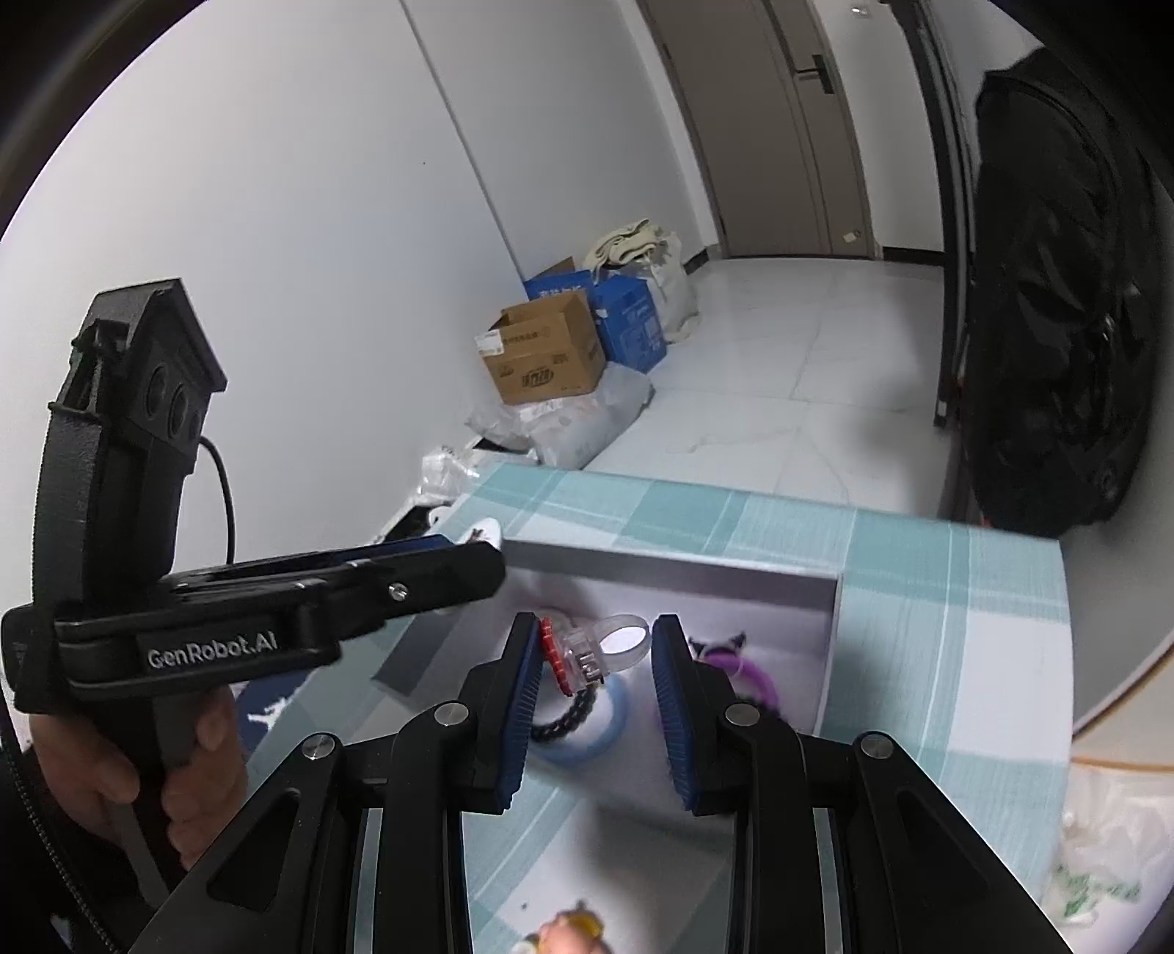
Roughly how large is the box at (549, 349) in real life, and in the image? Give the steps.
Physical span ≈ 28.9 cm
Edges: (487, 367), (597, 336)
Span in the image = √((597 − 487)² + (367 − 336)²) = 114 px
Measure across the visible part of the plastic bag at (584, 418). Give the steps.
Physical span ≈ 40.8 cm
Edges: (503, 446), (651, 396)
Span in the image = √((651 − 503)² + (446 − 396)²) = 156 px
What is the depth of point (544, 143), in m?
1.125
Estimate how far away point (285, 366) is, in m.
0.753
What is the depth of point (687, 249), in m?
1.980
